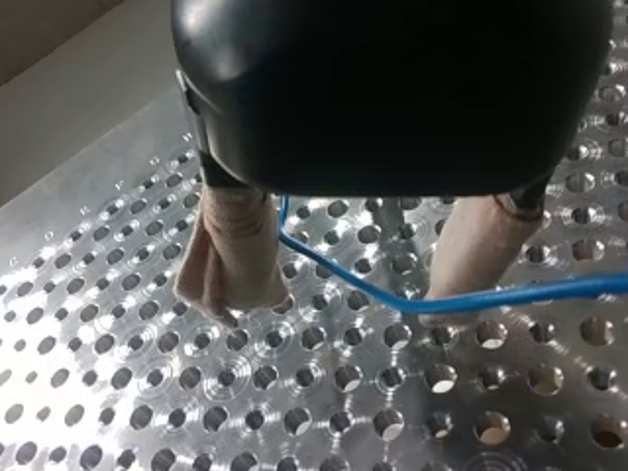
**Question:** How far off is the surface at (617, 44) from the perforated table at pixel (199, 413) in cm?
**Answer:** 20.8 centimeters

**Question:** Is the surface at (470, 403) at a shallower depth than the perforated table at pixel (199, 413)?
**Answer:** yes

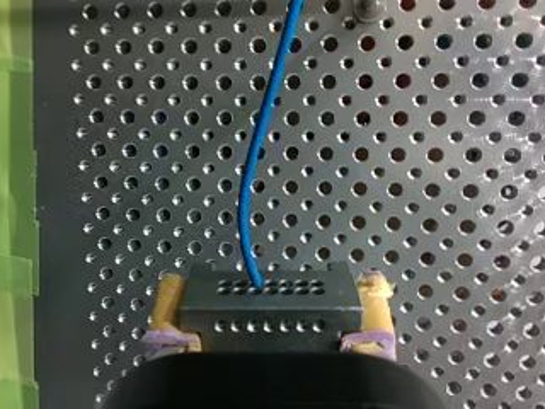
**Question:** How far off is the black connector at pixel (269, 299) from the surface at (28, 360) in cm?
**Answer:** 29.8 centimeters

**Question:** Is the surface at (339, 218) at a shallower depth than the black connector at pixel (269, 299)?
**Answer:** no

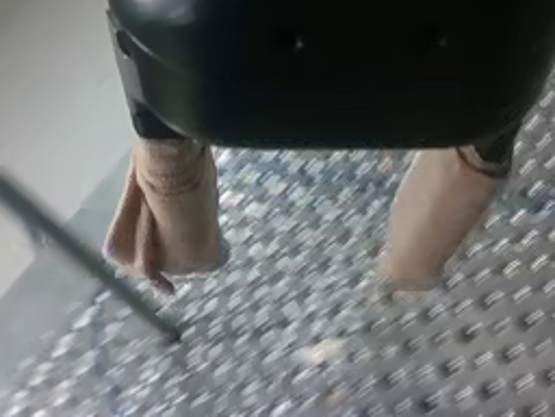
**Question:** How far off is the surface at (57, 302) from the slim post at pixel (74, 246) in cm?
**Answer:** 12.7 centimeters

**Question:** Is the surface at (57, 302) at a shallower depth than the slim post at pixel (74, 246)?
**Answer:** no

